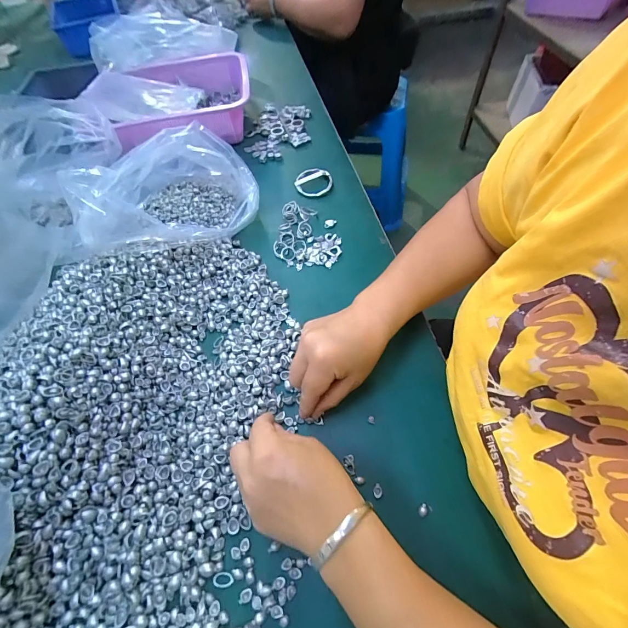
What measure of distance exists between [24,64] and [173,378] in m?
1.147

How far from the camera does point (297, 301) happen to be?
0.413 meters

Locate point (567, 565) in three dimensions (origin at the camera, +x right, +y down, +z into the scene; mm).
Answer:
(129, 128, 166)

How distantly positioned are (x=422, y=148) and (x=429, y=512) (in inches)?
69.60

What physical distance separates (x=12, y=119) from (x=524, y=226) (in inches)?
26.79

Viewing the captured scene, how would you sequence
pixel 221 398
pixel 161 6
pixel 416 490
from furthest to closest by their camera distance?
pixel 161 6 → pixel 221 398 → pixel 416 490

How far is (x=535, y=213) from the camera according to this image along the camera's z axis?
225mm

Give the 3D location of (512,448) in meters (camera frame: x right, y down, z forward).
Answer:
(0.127, 0.086, 0.208)

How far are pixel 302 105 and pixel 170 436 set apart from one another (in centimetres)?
61.7

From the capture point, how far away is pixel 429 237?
0.349 metres

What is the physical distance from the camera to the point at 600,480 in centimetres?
16.0

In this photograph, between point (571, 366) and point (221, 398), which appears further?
point (221, 398)

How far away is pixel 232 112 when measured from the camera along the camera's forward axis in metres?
0.538

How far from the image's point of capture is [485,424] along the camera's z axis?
231 mm

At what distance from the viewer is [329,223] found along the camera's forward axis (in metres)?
0.475

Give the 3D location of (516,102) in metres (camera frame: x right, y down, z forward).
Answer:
(0.783, -0.817, 1.260)

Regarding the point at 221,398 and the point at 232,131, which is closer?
the point at 221,398

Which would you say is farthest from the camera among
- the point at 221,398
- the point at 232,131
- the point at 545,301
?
the point at 232,131

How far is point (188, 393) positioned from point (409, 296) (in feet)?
0.839

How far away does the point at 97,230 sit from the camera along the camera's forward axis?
0.390 metres

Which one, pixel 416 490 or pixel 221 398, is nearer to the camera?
pixel 416 490

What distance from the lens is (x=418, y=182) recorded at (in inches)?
61.81

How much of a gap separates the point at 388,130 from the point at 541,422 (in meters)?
1.123
